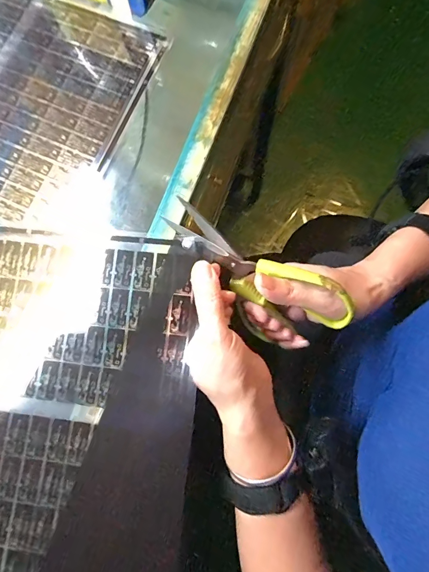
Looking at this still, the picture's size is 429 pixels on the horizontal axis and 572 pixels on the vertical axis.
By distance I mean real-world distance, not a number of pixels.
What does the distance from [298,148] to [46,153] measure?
0.896m

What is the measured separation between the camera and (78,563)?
26.2cm

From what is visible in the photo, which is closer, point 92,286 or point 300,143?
point 92,286

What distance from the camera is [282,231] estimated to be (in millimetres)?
1149

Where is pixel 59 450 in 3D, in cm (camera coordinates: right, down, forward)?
(-11.9, 12.6, 27.5)

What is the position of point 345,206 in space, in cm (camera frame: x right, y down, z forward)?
(41.9, -25.4, 115.2)

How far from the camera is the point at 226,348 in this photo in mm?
257

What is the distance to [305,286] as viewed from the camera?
10.47 inches

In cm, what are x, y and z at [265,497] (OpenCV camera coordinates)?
(4.1, 16.9, 28.7)

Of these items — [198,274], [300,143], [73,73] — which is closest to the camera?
[198,274]

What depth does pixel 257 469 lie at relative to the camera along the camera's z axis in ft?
0.906

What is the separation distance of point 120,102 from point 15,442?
0.996 feet

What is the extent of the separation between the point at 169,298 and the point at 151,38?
0.255m

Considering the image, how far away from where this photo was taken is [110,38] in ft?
1.131

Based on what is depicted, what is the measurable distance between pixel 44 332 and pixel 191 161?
194mm

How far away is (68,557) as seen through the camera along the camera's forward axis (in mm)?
263

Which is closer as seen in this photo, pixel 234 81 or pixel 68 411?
pixel 68 411

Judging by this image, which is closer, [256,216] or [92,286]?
[92,286]

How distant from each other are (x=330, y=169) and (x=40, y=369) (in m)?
1.043

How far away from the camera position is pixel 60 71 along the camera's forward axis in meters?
0.341

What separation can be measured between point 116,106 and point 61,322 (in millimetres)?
203

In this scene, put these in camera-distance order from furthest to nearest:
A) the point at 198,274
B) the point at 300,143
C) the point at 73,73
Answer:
the point at 300,143, the point at 73,73, the point at 198,274

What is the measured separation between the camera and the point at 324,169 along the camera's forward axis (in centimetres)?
110.1
